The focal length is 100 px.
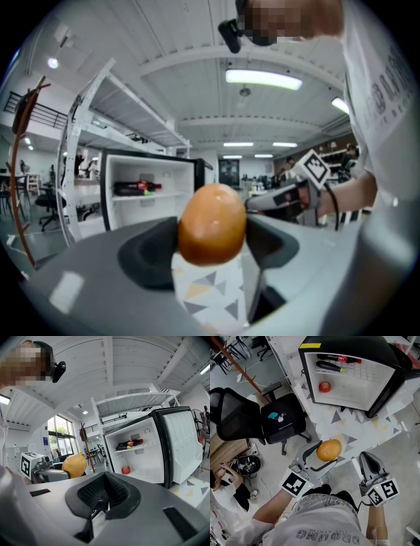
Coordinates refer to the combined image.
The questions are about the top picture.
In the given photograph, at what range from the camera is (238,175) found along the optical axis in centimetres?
539.3

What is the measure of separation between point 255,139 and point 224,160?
195.6cm

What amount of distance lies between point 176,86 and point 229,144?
279.2 centimetres

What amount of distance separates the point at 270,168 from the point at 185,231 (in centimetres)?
638.6

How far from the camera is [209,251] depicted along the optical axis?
6.1 centimetres

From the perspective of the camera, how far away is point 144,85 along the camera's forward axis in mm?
1211

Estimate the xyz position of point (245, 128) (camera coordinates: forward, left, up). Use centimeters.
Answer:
(334.6, -124.1, 141.4)

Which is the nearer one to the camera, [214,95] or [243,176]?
[214,95]

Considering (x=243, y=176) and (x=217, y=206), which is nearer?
(x=217, y=206)

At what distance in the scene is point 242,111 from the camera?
7.954 ft

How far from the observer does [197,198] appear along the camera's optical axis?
0.085m

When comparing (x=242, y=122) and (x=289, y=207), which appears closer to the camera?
(x=289, y=207)

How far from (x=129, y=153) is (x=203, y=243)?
0.394 meters

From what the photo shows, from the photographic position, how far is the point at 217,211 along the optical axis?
7.1 centimetres

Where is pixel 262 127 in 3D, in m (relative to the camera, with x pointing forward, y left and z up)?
(3.184, -1.841, 1.424)

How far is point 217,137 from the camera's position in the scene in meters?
4.266

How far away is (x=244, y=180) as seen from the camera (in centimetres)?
538.3
